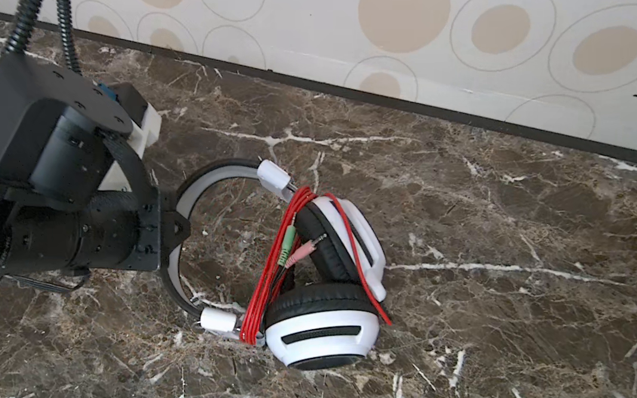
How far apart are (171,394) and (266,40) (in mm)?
459

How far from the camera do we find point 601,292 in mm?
477

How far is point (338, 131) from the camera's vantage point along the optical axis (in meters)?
0.557

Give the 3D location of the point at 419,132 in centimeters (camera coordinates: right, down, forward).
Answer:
(12.6, -7.7, 56.5)

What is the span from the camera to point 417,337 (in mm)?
434

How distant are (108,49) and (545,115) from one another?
62.1cm

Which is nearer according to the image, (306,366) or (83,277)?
(306,366)

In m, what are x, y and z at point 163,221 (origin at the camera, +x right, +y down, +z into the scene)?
(-0.125, 0.017, 0.308)

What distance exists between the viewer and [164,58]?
0.600m

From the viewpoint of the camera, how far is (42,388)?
36.6 cm

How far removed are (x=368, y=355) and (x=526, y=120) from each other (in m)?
0.374

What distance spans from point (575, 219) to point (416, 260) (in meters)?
0.192

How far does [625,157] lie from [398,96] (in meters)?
0.287

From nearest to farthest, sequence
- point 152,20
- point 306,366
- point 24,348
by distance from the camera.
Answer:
point 306,366
point 24,348
point 152,20

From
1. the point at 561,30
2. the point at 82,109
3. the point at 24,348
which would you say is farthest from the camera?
the point at 561,30

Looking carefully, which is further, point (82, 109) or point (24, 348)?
point (24, 348)

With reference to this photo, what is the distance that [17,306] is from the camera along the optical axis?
40.3 centimetres

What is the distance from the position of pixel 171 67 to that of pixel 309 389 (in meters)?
0.463

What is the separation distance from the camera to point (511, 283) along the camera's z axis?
47.3 centimetres

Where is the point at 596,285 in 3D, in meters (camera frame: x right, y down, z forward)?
(0.293, 0.092, 0.481)

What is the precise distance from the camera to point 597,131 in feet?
1.942

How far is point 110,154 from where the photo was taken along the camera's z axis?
220 mm
